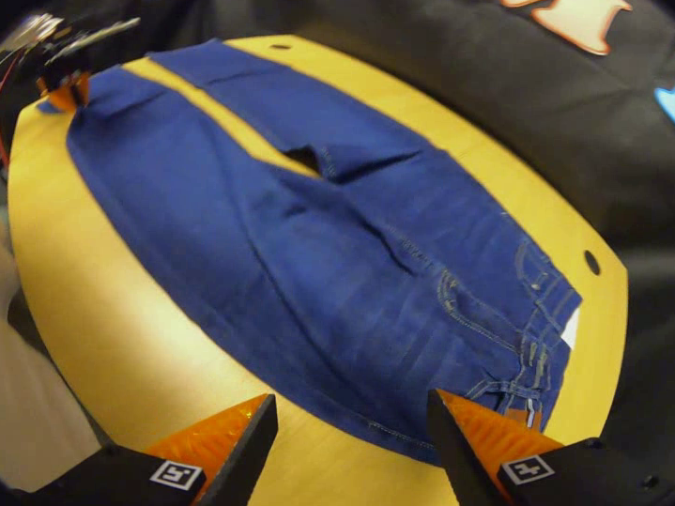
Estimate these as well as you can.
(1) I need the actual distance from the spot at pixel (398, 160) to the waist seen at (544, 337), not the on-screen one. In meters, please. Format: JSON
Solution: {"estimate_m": 0.266}
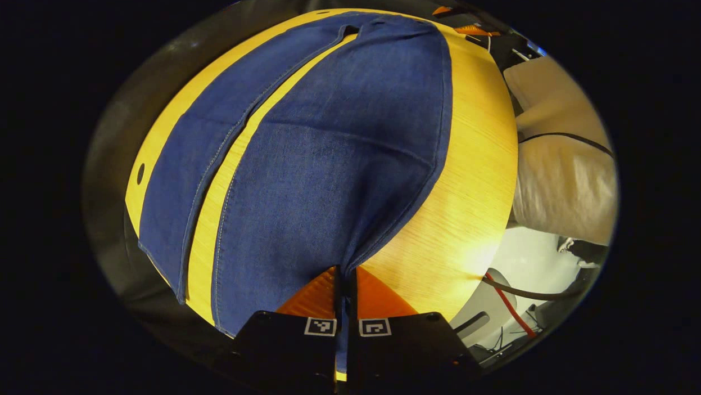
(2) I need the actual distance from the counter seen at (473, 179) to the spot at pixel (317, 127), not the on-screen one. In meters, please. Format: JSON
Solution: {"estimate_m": 0.150}
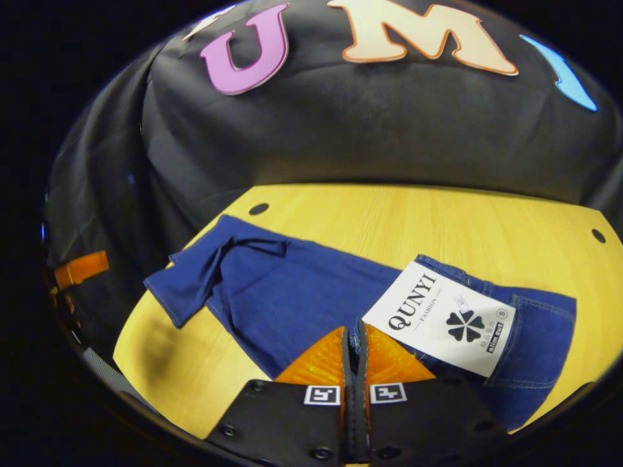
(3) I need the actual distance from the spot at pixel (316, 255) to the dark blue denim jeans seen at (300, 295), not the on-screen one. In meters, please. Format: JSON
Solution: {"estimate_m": 0.070}
